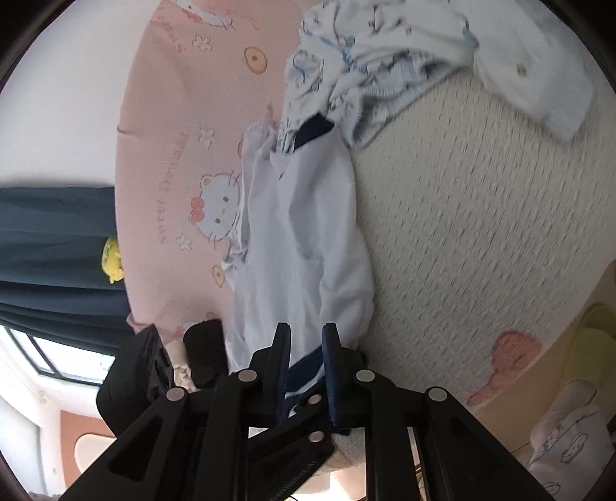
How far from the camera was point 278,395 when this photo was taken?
7.3 centimetres

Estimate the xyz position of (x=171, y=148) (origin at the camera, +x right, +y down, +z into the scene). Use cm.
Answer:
(-33.3, -28.0, 45.4)

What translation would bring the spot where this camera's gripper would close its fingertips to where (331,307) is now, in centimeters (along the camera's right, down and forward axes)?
(1.5, -0.7, 2.9)

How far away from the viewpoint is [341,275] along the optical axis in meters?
0.16

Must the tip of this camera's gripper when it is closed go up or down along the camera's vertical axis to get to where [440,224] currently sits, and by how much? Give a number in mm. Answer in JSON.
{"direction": "up", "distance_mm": 59}

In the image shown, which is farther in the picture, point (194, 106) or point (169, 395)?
point (194, 106)

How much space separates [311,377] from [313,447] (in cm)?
4.9

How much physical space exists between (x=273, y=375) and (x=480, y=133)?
153 mm

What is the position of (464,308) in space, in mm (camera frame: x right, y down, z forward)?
(82, 23, 104)

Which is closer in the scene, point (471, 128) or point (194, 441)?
point (194, 441)

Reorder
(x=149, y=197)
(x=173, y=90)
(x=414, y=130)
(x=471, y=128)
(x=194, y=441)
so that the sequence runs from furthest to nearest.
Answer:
(x=149, y=197) > (x=173, y=90) > (x=414, y=130) > (x=471, y=128) > (x=194, y=441)

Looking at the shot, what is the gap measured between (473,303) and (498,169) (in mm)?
70

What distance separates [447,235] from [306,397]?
0.12 m

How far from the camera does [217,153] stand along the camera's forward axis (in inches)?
18.72

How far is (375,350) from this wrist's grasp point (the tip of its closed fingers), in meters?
0.06

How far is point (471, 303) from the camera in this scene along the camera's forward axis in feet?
0.33

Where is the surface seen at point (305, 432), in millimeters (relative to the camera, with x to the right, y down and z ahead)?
(-2, 84, 97)

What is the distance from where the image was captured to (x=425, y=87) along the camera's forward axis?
0.11 meters

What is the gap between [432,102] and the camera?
110mm

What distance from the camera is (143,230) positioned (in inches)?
22.17

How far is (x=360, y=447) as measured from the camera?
0.545 feet

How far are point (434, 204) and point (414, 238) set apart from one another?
0.97 inches

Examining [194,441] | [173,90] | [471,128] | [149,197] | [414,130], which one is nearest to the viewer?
[194,441]

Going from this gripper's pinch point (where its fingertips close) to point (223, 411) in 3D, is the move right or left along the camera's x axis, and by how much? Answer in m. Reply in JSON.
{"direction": "left", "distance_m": 0.027}

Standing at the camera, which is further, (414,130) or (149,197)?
(149,197)

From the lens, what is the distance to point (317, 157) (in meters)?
0.18

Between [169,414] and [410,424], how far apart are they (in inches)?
3.13
